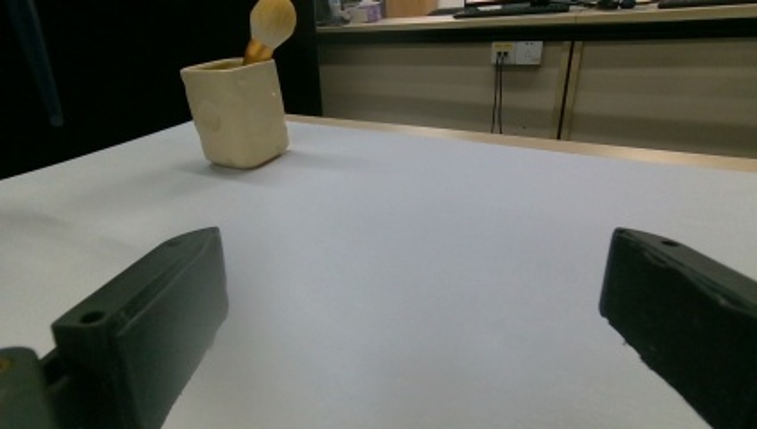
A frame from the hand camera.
> Does the brush handle seen at 259,52 fall inside the left half of the frame?
yes
> With x increasing rightward, is the step dx from the image centre to the brush handle seen at 259,52 positive?
no
